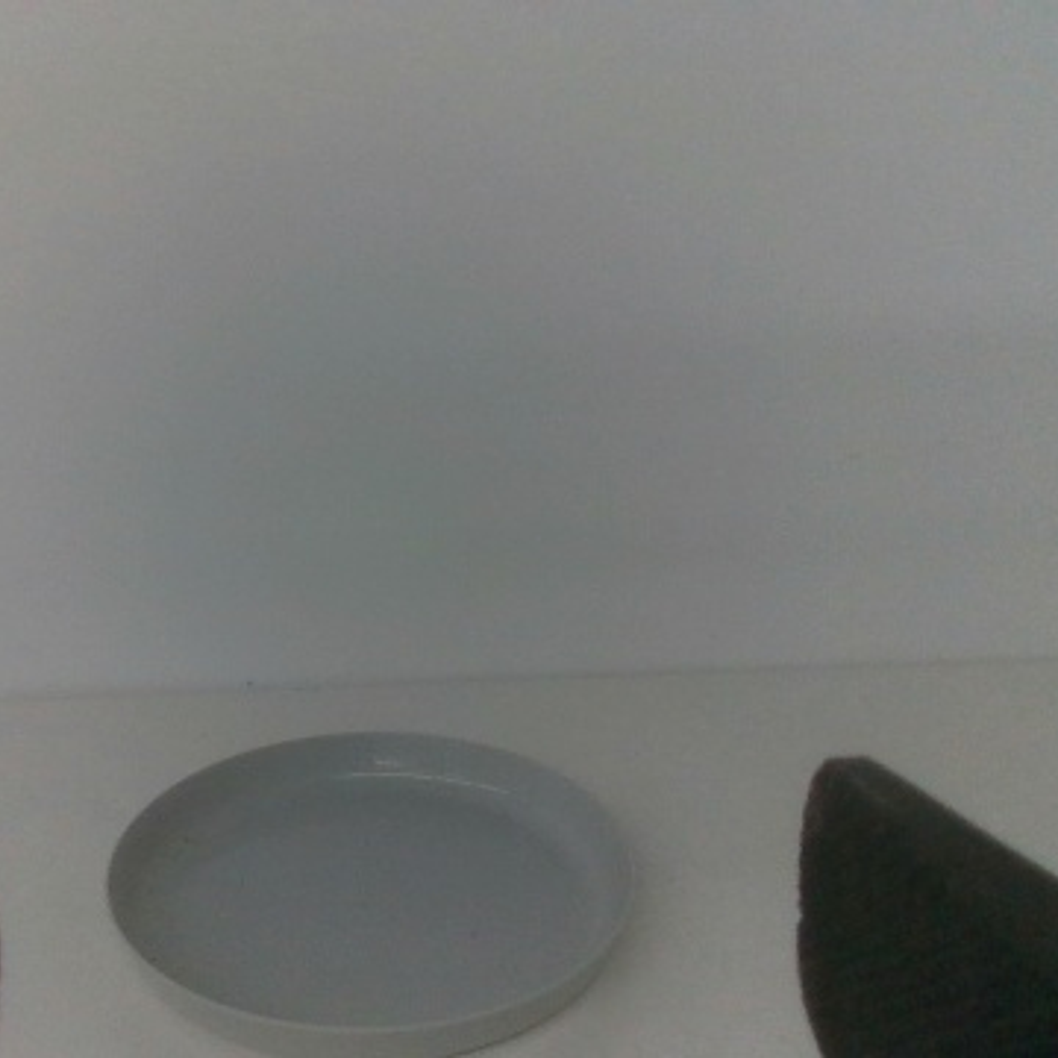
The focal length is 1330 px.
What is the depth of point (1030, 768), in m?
0.553
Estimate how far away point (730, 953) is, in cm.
44.0
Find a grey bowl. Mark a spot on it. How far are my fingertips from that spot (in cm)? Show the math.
Where the fingertips would meet: pixel (409, 855), depth: about 11.9 cm
Grey bowl: pixel (368, 883), depth: about 48.3 cm
Forward = object depth - fingertip depth = 48.3 - 11.9 = 36.4 cm
Right of the fingertips: about -0.3 cm
Down from the fingertips: about 9.8 cm
Straight-line distance = sqrt(forward^2 + right^2 + down^2) = sqrt(36.4^2 + (-0.3)^2 + 9.8^2) = 37.7 cm
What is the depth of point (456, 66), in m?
0.562
